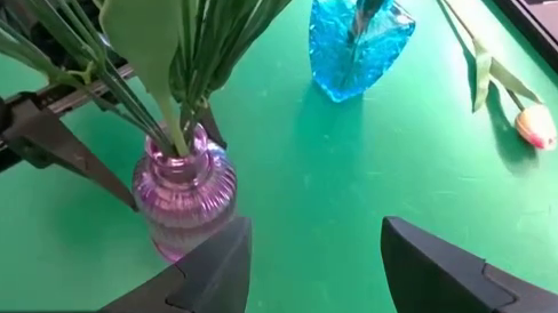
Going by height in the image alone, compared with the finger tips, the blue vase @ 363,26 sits higher.
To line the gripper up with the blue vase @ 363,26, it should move 4.7 centimetres right and 6.2 centimetres up.
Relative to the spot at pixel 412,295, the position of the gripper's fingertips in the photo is higher.
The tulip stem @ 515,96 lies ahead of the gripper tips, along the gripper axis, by 30.3 centimetres.
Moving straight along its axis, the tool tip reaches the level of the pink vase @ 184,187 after 8.0 centimetres.
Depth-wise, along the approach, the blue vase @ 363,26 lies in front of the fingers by 22.4 centimetres.
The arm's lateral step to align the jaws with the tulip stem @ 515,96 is 23.0 centimetres right.
